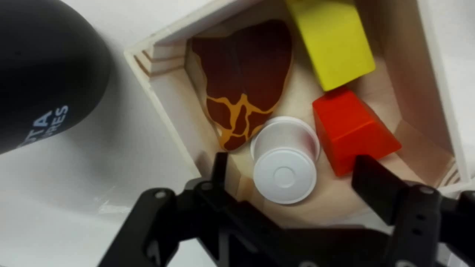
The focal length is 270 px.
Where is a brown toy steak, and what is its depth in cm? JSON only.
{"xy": [244, 71], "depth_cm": 17.1}
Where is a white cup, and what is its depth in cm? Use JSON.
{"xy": [284, 175], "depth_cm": 15.8}
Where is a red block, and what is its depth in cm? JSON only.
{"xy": [353, 131], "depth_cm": 14.9}
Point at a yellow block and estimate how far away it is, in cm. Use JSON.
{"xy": [334, 44], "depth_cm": 14.7}
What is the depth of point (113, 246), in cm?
8.4
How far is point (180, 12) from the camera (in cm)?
18.0
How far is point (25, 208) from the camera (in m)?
0.266
